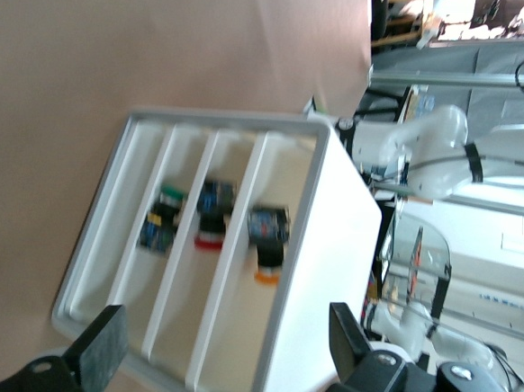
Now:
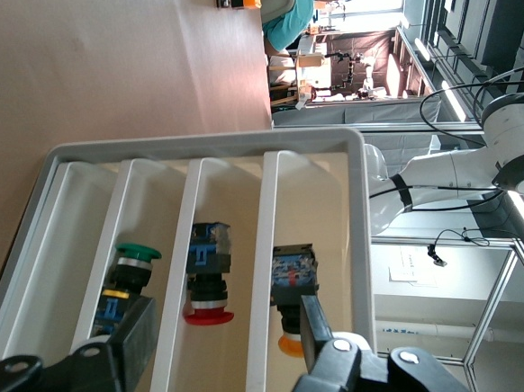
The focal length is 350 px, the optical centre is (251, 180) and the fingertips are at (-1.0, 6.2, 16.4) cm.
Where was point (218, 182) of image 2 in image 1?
[236, 148]
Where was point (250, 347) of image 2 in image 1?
[216, 270]
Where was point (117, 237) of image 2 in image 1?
[161, 182]
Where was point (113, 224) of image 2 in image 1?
[158, 172]
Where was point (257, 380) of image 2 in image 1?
[216, 292]
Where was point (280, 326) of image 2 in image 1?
[257, 262]
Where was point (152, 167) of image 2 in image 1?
[191, 131]
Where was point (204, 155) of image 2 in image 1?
[226, 127]
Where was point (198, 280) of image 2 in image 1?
[205, 219]
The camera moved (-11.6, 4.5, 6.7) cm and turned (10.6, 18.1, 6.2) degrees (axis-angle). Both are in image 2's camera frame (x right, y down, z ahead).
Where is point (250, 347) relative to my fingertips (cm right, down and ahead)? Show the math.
Same point in image 1: (216, 270)
Lens distortion: small
Without the rotation = (216, 270) rotated by (-10.6, -18.1, -6.2) degrees = (105, 366)
Parallax in x = 105 - 250 = -145 px
Pixels from centre = 105 - 251 = -146 px
Depth = (focal length * move right - pixels from centre * move ahead) / parallax = (350 * (-11.6) - (-146) * 6.7) / (-145) = (-4060 - (-978.2)) / (-145) = -3081.8 / (-145) = 21.3 cm
Right of the camera = (x - centre x) * depth / focal length = (250 - 251) * 21.3 / 350 = -0.1 cm
Down from the camera = (y - centre y) * depth / focal length = (347 - 180) * 21.3 / 350 = 10.2 cm
From the fingertips = (right, down, depth) - fingertips = (-0.1, 10.2, 21.3) - (-1.0, 6.2, 16.4) = (0.9, 4.0, 4.9) cm
Between the fingers? no
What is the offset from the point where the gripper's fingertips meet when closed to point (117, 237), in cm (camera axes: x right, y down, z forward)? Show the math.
Same point in image 1: (161, 182)
Lens distortion: small
Without the rotation = (161, 182) rotated by (-10.6, -18.1, -6.2) degrees = (29, 272)
Parallax in x = 29 - 117 = -88 px
Pixels from centre = 29 - 251 = -222 px
Depth = (focal length * move right - pixels from centre * move ahead) / parallax = (350 * (-11.6) - (-222) * 6.7) / (-88) = (-4060 - (-1487.4)) / (-88) = -2572.6 / (-88) = 29.2 cm
Right of the camera = (x - centre x) * depth / focal length = (117 - 251) * 29.2 / 350 = -11.2 cm
Down from the camera = (y - centre y) * depth / focal length = (237 - 180) * 29.2 / 350 = 4.8 cm
From the fingertips = (right, down, depth) - fingertips = (-11.2, 4.8, 29.2) - (-1.0, 6.2, 16.4) = (-10.2, -1.4, 12.8) cm
Between the fingers? no
